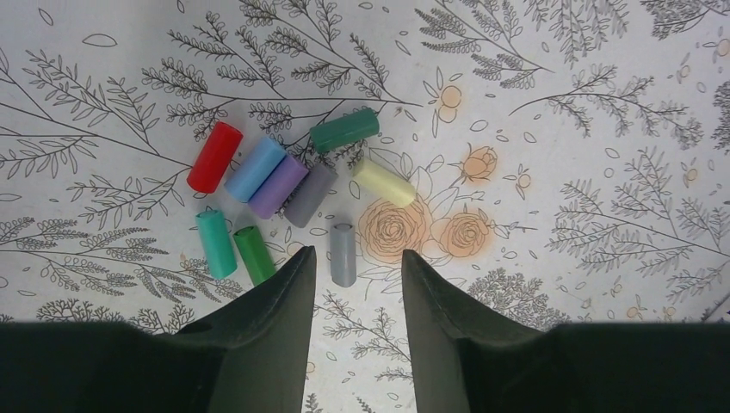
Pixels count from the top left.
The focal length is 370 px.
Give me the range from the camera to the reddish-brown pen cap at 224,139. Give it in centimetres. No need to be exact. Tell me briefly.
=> In this image, the depth of the reddish-brown pen cap at 224,139 is roughly 16 centimetres.
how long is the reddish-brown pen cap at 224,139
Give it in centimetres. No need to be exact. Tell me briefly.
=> The real-world length of the reddish-brown pen cap at 224,139 comes to approximately 3 centimetres.
